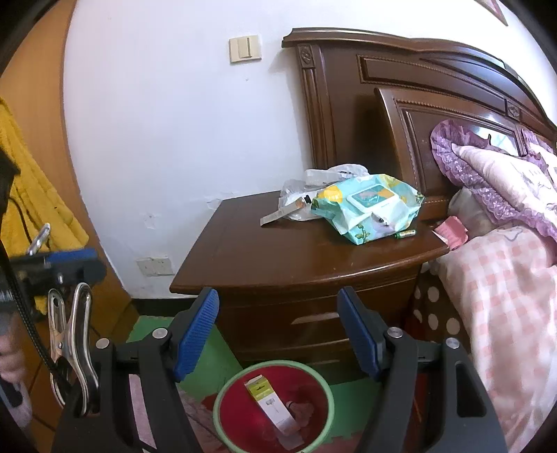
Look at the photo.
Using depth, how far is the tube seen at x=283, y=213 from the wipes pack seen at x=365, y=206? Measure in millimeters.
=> 165 millimeters
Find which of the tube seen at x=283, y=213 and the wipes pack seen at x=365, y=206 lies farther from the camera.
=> The tube
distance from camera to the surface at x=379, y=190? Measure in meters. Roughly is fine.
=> 0.38 meters
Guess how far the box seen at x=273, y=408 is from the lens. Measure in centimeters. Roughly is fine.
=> 41 centimeters
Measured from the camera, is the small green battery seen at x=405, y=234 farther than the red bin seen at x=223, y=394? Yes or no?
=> No
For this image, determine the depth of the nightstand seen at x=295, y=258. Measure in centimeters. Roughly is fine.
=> 32 centimeters
